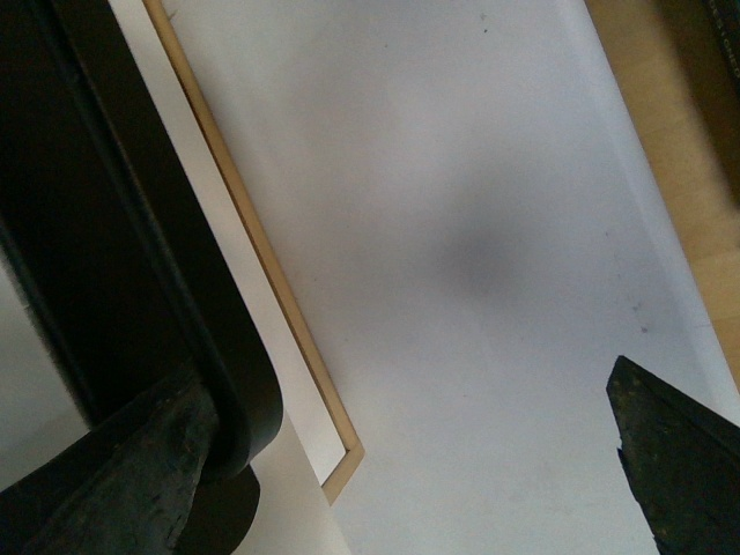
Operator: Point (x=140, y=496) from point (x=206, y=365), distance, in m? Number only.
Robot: 0.024
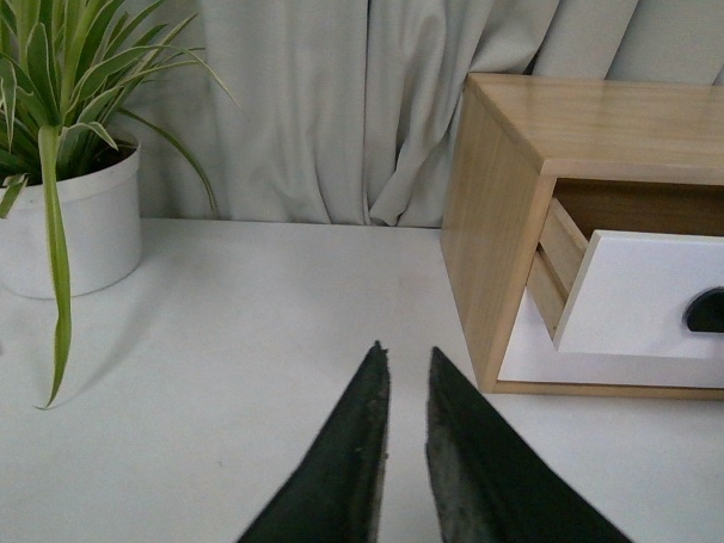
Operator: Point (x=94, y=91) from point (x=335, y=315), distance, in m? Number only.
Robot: 0.309
